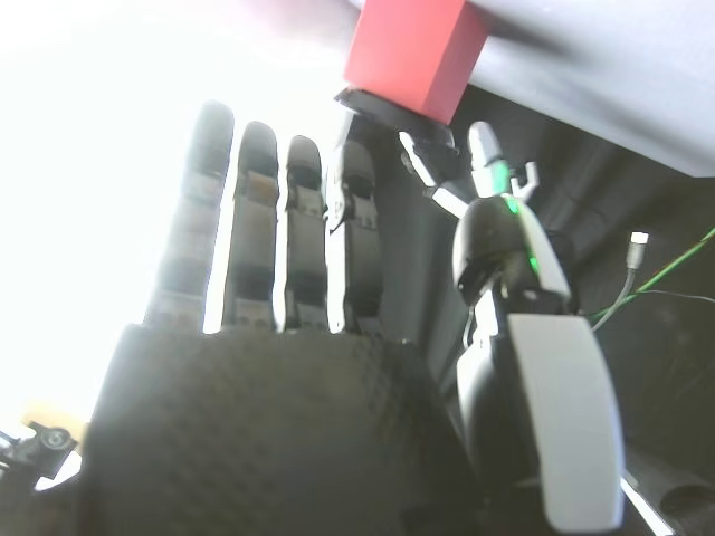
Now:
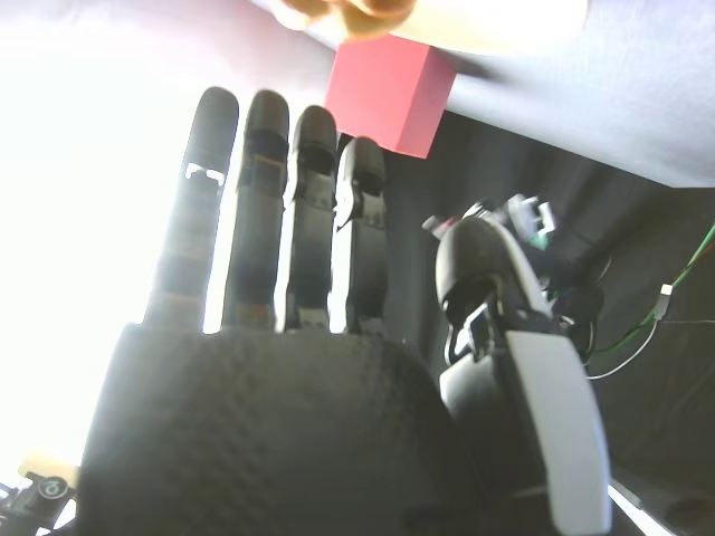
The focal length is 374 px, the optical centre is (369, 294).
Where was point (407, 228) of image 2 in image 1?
[417, 205]
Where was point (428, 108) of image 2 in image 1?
[456, 71]
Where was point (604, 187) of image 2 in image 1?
[623, 172]
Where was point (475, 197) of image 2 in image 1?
hidden
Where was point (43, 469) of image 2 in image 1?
[46, 420]
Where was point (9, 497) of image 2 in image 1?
[11, 446]
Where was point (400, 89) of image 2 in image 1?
[430, 47]
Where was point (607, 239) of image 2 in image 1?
[620, 226]
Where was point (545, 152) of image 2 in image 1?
[565, 133]
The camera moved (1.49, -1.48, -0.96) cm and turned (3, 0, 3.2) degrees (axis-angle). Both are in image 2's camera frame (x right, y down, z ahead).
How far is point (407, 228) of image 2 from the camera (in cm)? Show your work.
Match in image 1: (417, 205)
Lens distortion: small
Without the rotation = (417, 205) rotated by (-3, 0, -3.2) degrees = (412, 223)
Parallax in x = 412 - 407 = 5 px, too small to triangulate
Depth by eye: about 111.7 cm
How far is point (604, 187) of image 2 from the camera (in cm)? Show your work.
Match in image 1: (623, 172)
Lens distortion: small
Without the rotation = (623, 172) rotated by (-3, 0, -3.2) degrees = (612, 180)
Parallax in x = 612 - 604 = 8 px, too small to triangulate
Depth by eye: about 85.6 cm
